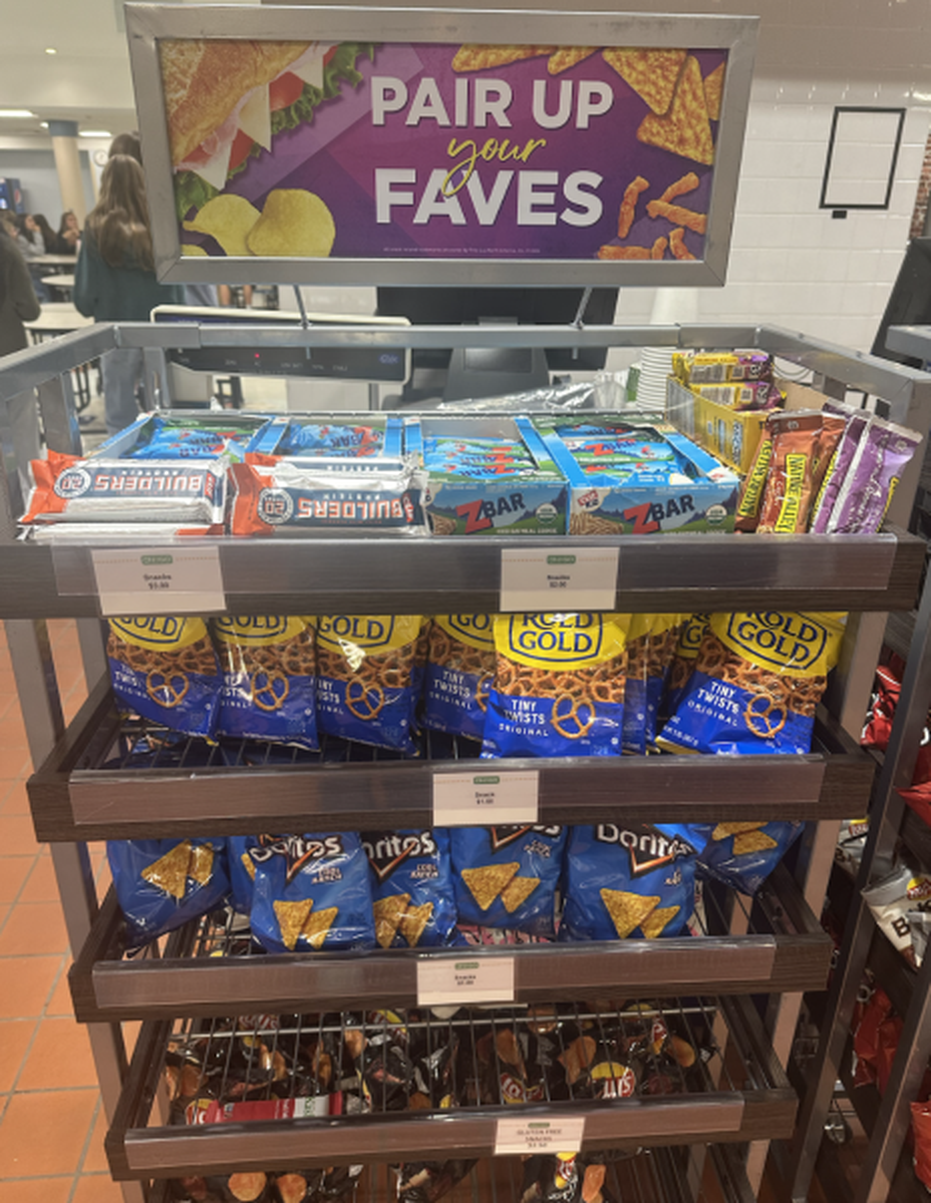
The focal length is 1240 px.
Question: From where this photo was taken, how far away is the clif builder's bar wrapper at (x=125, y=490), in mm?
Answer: approximately 1034 mm

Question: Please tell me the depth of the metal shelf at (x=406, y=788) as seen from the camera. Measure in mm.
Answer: approximately 1093 mm

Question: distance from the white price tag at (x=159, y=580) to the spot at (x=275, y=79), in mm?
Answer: approximately 446 mm

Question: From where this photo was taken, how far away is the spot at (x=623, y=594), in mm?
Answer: approximately 1029 mm

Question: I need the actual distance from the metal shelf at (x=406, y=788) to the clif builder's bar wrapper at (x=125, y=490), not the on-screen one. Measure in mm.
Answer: approximately 351 mm

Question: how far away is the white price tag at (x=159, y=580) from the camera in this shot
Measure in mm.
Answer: approximately 998 mm

